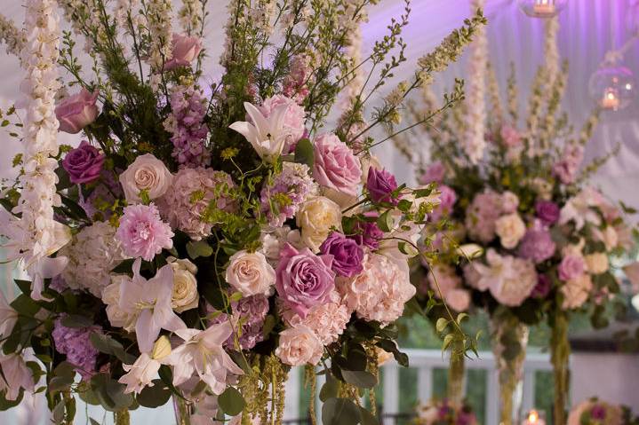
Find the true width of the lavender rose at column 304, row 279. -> 0.08 metres.
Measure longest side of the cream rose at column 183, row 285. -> 0.06 metres.
